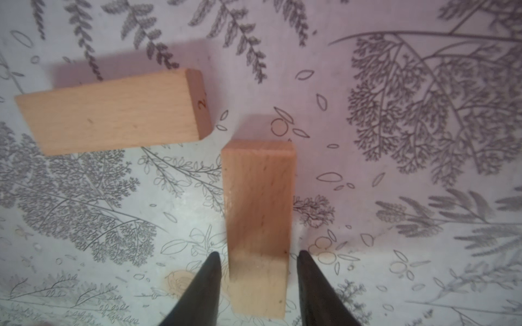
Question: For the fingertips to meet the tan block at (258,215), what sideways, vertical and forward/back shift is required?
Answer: Should be 0.0 centimetres to the left, 3.3 centimetres up and 0.2 centimetres back.

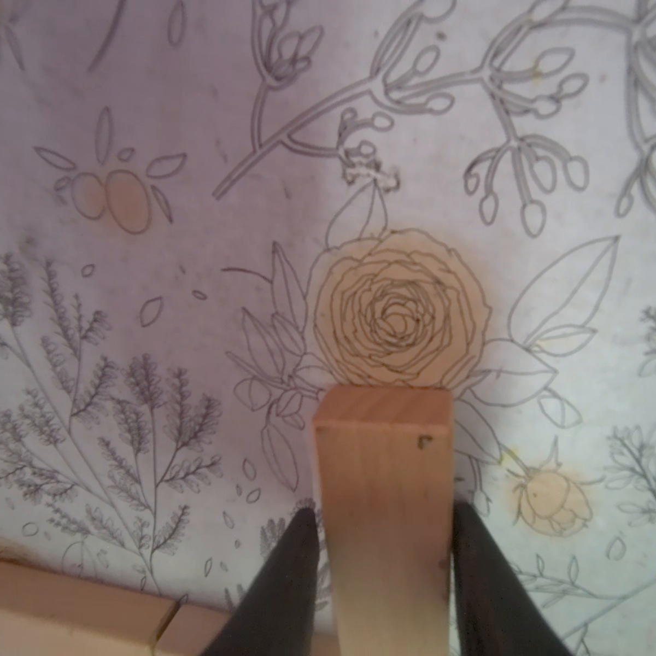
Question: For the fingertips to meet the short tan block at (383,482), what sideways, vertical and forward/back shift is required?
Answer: Should be 0.0 centimetres to the left, 2.4 centimetres up and 0.6 centimetres back.

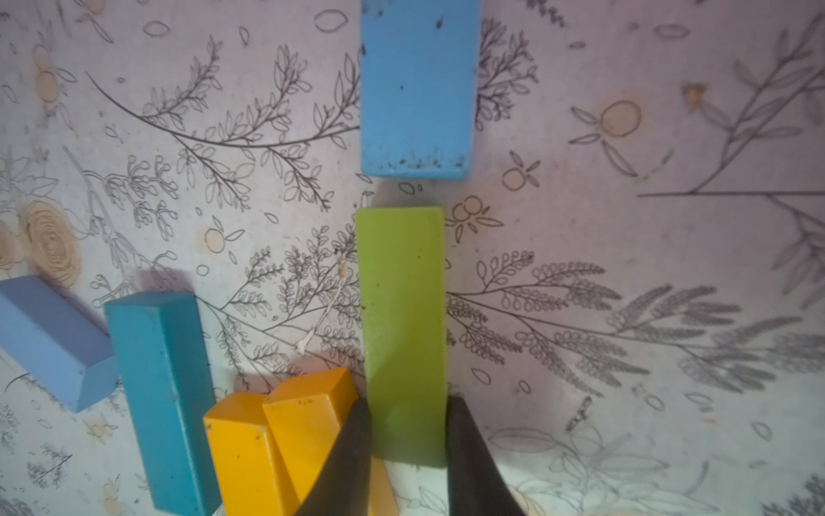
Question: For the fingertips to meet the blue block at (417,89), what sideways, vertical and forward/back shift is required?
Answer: Should be 0.2 centimetres to the right, 8.9 centimetres up and 1.5 centimetres forward.

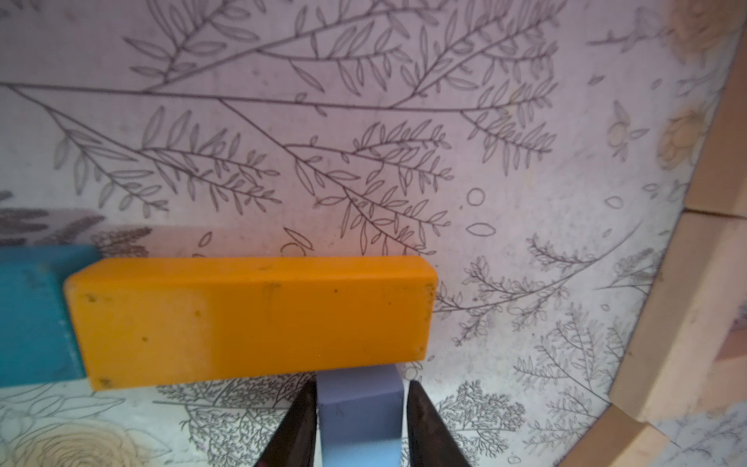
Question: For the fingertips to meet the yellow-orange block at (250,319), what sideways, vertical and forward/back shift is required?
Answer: Should be 2.9 centimetres to the left, 4.1 centimetres up and 1.0 centimetres back.

